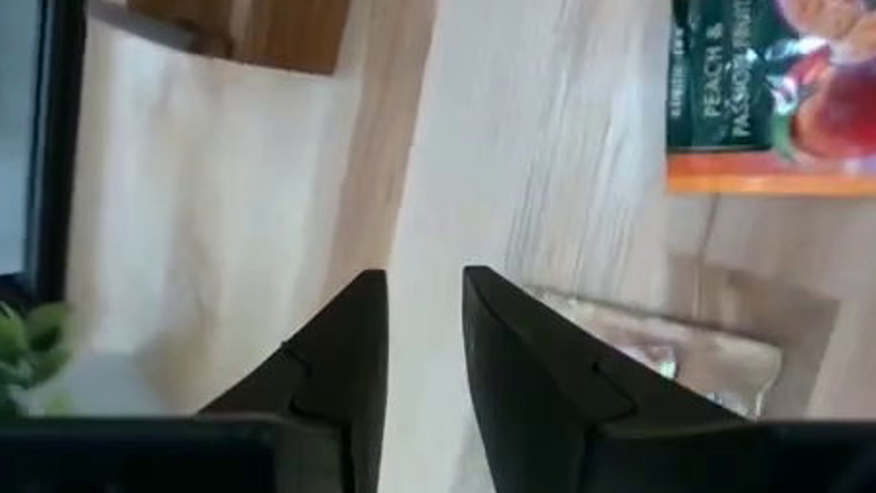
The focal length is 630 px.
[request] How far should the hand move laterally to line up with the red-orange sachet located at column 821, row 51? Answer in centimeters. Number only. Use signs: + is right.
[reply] +9.7
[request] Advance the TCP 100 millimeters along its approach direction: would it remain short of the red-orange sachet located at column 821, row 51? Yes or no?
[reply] No.
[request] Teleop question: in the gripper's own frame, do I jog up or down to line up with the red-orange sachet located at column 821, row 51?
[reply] up
